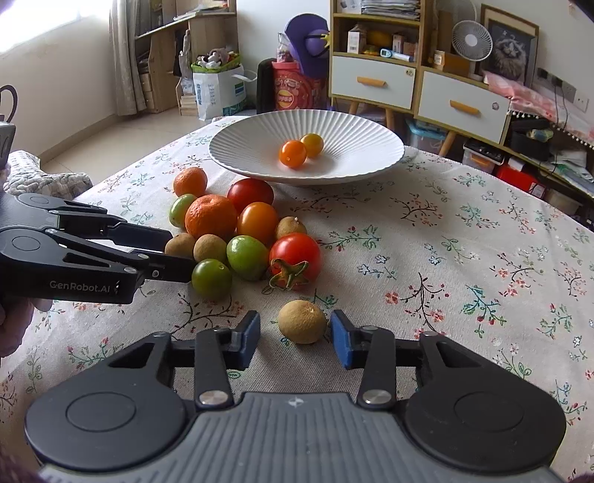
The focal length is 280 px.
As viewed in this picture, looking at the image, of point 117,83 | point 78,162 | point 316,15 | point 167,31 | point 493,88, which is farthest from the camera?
point 117,83

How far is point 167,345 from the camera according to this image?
0.260 ft

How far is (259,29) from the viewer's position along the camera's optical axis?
1.23m

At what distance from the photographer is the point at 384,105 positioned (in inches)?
38.04

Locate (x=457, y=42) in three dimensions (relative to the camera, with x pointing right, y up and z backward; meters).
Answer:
(0.643, 0.826, -0.704)

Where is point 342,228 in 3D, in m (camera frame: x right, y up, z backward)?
(0.040, 0.019, -0.225)

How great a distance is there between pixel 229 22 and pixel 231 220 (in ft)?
6.00

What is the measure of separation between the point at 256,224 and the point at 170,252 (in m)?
0.07

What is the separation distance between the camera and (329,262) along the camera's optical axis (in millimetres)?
198

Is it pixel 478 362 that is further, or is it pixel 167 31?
pixel 167 31

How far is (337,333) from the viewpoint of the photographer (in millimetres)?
112

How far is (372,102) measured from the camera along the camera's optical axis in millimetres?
986

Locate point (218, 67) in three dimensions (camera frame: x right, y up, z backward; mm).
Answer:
(-408, 997, -1210)

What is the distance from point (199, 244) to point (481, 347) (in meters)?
0.20

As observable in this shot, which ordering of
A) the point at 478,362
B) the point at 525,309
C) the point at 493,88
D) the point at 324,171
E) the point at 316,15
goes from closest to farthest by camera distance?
the point at 478,362, the point at 525,309, the point at 324,171, the point at 493,88, the point at 316,15

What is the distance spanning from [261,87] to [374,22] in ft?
2.07

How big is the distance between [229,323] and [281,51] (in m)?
1.41

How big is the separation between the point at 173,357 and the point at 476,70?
4.310ft

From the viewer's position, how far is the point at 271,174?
0.27 m

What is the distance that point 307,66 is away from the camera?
1.05 m

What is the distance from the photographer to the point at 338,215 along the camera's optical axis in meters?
0.24

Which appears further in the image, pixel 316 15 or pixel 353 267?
pixel 316 15

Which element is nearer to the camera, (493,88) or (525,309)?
(525,309)
